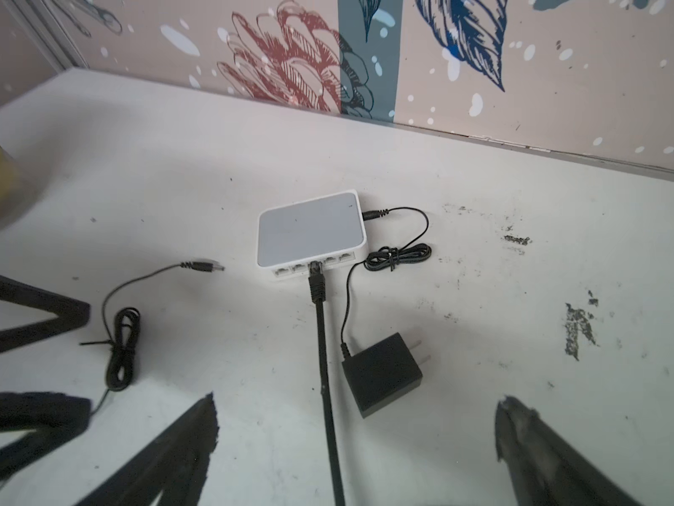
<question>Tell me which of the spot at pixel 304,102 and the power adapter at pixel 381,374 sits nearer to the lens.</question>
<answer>power adapter at pixel 381,374</answer>
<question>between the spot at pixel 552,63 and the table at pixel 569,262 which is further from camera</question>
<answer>spot at pixel 552,63</answer>
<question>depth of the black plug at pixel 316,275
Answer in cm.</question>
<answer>25.4</answer>
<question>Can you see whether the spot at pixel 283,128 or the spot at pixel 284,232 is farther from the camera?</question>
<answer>spot at pixel 283,128</answer>
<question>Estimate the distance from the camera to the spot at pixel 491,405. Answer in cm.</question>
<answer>20.6</answer>
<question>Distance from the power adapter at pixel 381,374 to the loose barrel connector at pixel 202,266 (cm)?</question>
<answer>19.0</answer>
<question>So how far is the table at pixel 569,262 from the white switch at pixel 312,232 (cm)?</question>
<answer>25.2</answer>
